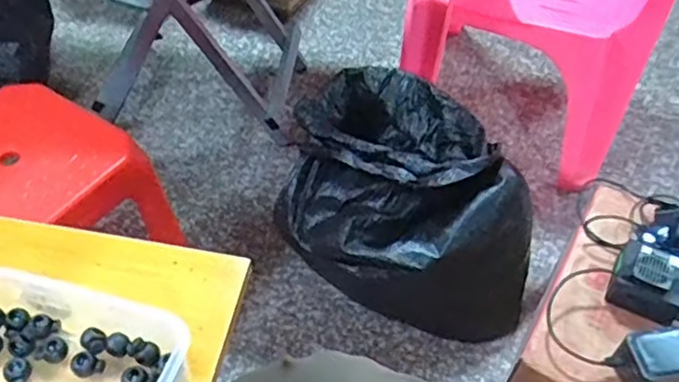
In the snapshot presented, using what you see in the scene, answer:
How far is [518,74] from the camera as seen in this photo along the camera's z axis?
143.2 cm

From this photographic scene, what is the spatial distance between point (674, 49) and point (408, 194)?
0.943 meters

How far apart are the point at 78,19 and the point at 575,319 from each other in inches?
50.90

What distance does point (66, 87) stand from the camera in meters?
1.413

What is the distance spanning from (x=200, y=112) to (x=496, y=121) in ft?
1.946

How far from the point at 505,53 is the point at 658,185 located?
443mm

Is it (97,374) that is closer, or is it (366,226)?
(97,374)

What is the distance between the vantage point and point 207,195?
1176mm

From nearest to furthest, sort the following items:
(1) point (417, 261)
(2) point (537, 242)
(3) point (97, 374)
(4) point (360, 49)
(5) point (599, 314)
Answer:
1. (3) point (97, 374)
2. (5) point (599, 314)
3. (1) point (417, 261)
4. (2) point (537, 242)
5. (4) point (360, 49)

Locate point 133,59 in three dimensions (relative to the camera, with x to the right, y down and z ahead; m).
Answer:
(-0.376, -0.241, 1.216)

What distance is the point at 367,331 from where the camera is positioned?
3.295 feet

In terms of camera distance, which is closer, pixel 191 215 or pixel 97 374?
pixel 97 374

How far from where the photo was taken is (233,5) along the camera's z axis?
157.7 centimetres

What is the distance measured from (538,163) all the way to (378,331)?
1.585ft

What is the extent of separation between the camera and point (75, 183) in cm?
83.3

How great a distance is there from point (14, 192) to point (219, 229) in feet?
1.202

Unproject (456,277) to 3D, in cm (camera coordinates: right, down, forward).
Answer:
(15.9, 11.7, 90.4)

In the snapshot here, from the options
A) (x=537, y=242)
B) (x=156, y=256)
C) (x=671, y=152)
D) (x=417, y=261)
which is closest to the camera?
(x=156, y=256)

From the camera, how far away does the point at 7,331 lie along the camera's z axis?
0.424 m

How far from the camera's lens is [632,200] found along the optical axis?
0.893 metres

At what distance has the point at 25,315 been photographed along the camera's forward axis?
432 millimetres

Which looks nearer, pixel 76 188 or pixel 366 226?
pixel 76 188

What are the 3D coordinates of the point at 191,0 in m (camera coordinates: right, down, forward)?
(-0.359, -0.463, 1.615)
